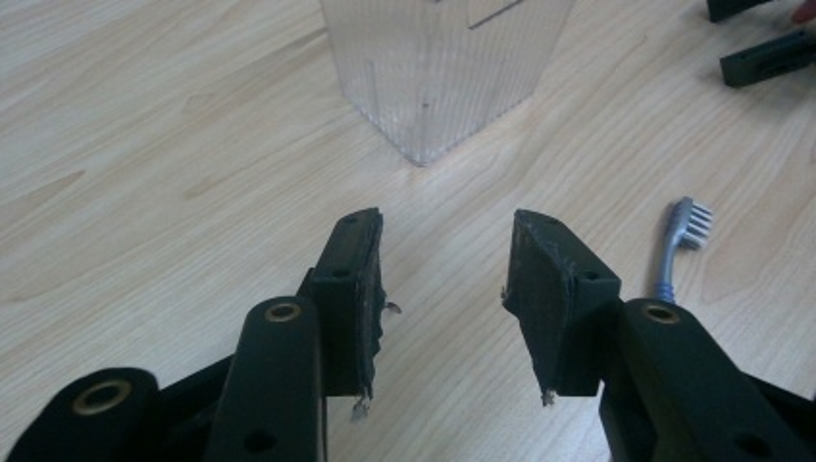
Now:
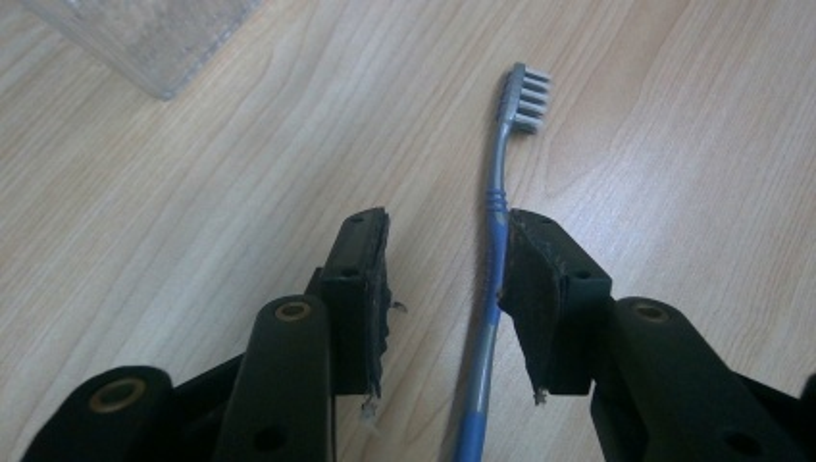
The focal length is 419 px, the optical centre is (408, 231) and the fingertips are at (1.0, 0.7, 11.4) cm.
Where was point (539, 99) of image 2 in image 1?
[703, 225]
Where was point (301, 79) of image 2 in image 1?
[517, 175]
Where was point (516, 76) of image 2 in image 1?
[686, 205]
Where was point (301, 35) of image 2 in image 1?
[520, 146]
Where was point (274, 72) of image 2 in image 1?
[498, 165]
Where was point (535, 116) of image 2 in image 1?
[700, 236]
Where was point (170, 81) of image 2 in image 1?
[424, 155]
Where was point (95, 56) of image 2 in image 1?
[378, 129]
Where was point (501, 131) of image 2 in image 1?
[671, 241]
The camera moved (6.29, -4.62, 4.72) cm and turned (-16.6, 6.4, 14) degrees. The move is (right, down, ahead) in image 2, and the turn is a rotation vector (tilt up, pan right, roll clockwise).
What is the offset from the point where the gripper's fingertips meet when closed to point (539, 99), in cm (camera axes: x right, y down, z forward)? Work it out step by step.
In image 1: (703, 225)
Lens distortion: small
With the camera's turn undone = (703, 225) rotated by (16.6, -6.4, -14) degrees = (631, 38)
Shift in x = 631 - 539 = 92 px
Pixels from centre = 631 - 408 = 223 px
Depth = (focal length * move right - pixels from centre * move ahead) / shift = (419 * 6.29 - 223 * 4.72) / 92 = (2635.51 - 1052.56) / 92 = 1582.95 / 92 = 17.2 cm
Right of the camera = (x - centre x) * depth / focal length = (539 - 408) * 17.2 / 419 = 5.4 cm
Down from the camera = (y - centre y) * depth / focal length = (99 - 231) * 17.2 / 419 = -5.4 cm
From the fingertips = (right, down, depth) - fingertips = (5.4, -5.4, 17.2) - (1.0, 0.7, 11.4) = (4.4, -6.1, 5.8) cm
If I closed now, would that point be between the fingertips? no
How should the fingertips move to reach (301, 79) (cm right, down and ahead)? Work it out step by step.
In image 1: (517, 175)
Lens distortion: small
With the camera's turn undone = (517, 175) rotated by (16.6, -6.4, -14) degrees = (443, 25)
Shift in x = 443 - 301 = 142 px
Pixels from centre = 443 - 408 = 35 px
Depth = (focal length * move right - pixels from centre * move ahead) / shift = (419 * 6.29 - 35 * 4.72) / 142 = (2635.51 - 165.2) / 142 = 2470.31 / 142 = 17.4 cm
Right of the camera = (x - centre x) * depth / focal length = (301 - 408) * 17.4 / 419 = -4.4 cm
Down from the camera = (y - centre y) * depth / focal length = (79 - 231) * 17.4 / 419 = -6.3 cm
From the fingertips = (right, down, depth) - fingertips = (-4.4, -6.3, 17.4) - (1.0, 0.7, 11.4) = (-5.4, -7.0, 6.0) cm
If I closed now, would that point be between the fingertips? no
